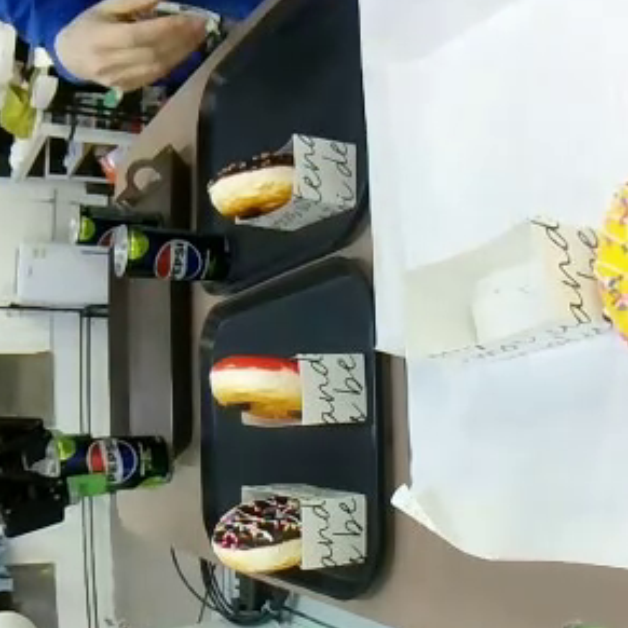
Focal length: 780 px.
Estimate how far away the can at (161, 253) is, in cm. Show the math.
Real size ≈ 11.8 cm
Edges: (110, 250), (226, 257)
Size in pixels = √((226 − 110)² + (257 − 250)²) = 116 px
Distance = focal length × real size ÷ size in pixels = 780 × 11.8 ÷ 116 = 79.3 cm
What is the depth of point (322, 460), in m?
0.636
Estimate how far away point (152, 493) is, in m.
1.019
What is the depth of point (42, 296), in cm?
384.7
